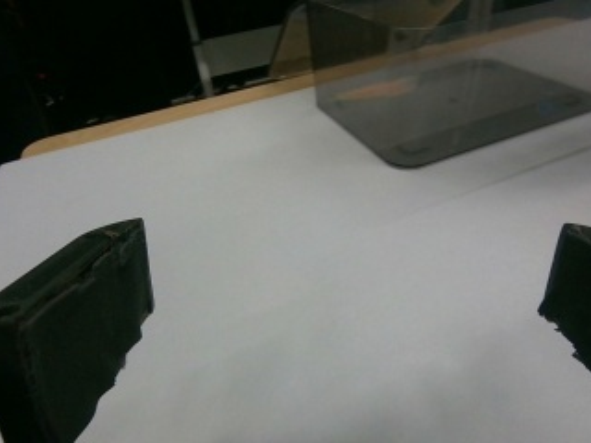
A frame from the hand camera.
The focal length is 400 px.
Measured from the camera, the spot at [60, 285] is 6.2 centimeters away.
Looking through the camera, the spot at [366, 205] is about 26.7 centimeters away.
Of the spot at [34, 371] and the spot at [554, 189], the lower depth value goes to the spot at [34, 371].
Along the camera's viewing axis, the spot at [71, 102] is 170.7 centimeters out.
